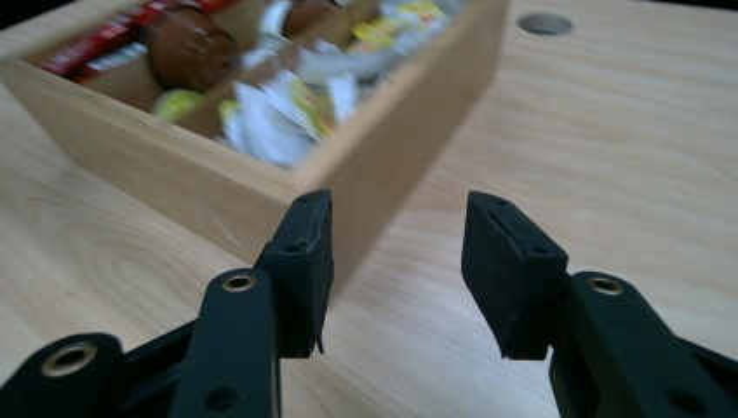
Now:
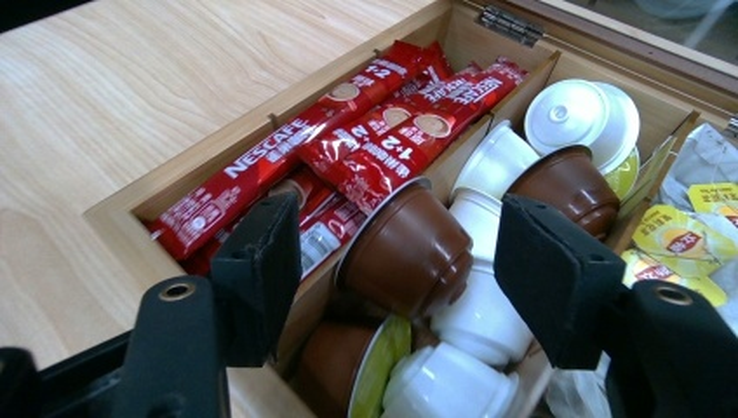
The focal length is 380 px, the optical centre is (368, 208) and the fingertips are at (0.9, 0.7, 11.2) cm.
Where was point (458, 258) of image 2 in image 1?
[214, 33]
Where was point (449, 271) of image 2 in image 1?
[207, 43]
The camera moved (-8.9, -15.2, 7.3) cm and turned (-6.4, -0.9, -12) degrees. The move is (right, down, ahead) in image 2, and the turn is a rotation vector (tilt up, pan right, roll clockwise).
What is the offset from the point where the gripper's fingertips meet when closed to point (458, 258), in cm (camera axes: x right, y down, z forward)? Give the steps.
Same point in image 1: (214, 33)
Lens distortion: small
Without the rotation = (214, 33) rotated by (6.4, 0.9, 12) degrees = (258, -50)
Disparity in y = -50 − 258 = -308 px
Pixels from centre = -50 − 208 = -258 px
Depth = (focal length × move down − pixels from centre × move ahead) / disparity = (380 × (-15.2) − (-258) × 7.3) / (-308) = (-5776 − (-1883.4)) / (-308) = -3892.6 / (-308) = 12.6 cm
Right of the camera = (x − centre x) × depth / focal length = (458 − 368) × 12.6 / 380 = 3.0 cm
Down from the camera = (y − centre y) × depth / focal length = (258 − 208) × 12.6 / 380 = 1.7 cm
From the fingertips = (right, down, depth) − fingertips = (3.0, 1.7, 12.6) − (0.9, 0.7, 11.2) = (2.1, 1.0, 1.4) cm
Is that point where the fingertips would close? maybe
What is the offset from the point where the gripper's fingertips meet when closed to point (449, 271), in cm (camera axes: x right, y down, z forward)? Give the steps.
Same point in image 1: (207, 43)
Lens distortion: small
Without the rotation = (207, 43) rotated by (6.4, 0.9, 12) degrees = (249, -41)
Disparity in y = -41 − 271 = -312 px
Pixels from centre = -41 − 208 = -249 px
Depth = (focal length × move down − pixels from centre × move ahead) / disparity = (380 × (-15.2) − (-249) × 7.3) / (-312) = (-5776 − (-1817.7)) / (-312) = -3958.3 / (-312) = 12.7 cm
Right of the camera = (x − centre x) × depth / focal length = (449 − 368) × 12.7 / 380 = 2.7 cm
Down from the camera = (y − centre y) × depth / focal length = (271 − 208) × 12.7 / 380 = 2.1 cm
From the fingertips = (right, down, depth) − fingertips = (2.7, 2.1, 12.7) − (0.9, 0.7, 11.2) = (1.8, 1.4, 1.5) cm
Is that point where the fingertips would close? no
